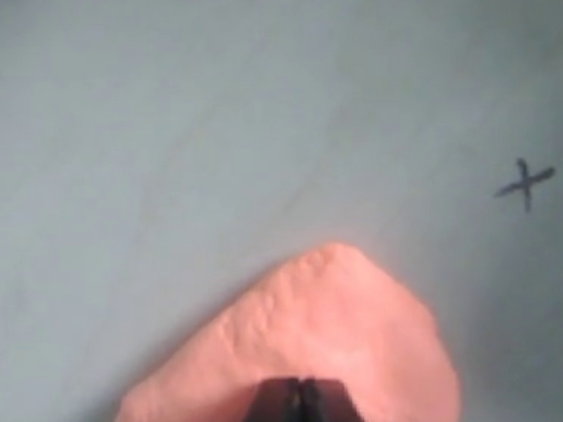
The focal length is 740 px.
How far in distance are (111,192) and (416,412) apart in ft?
0.210

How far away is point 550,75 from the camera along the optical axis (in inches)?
4.95

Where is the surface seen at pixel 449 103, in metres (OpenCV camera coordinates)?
(0.028, -0.018, 0.126)

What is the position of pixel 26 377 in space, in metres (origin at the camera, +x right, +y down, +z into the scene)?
(-0.046, 0.030, 0.135)

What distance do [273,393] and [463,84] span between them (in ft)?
0.197

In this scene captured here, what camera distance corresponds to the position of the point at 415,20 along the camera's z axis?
123 mm

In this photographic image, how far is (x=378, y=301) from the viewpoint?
0.126 metres

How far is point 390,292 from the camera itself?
127 mm

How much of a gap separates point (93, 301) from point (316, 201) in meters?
0.043

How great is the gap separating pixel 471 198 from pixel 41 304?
7.7cm

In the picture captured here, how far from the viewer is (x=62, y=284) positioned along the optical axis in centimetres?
13.1

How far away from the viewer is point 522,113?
127mm

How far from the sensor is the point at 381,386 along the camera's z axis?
124 millimetres

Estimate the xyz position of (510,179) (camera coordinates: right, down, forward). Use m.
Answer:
(0.040, -0.005, 0.129)

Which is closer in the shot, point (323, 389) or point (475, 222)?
point (323, 389)

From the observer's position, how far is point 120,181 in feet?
0.419

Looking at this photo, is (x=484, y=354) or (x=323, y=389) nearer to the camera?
(x=323, y=389)

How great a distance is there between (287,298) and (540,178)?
0.049 metres

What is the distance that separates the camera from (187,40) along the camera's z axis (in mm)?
123

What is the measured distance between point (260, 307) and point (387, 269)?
2.4 cm
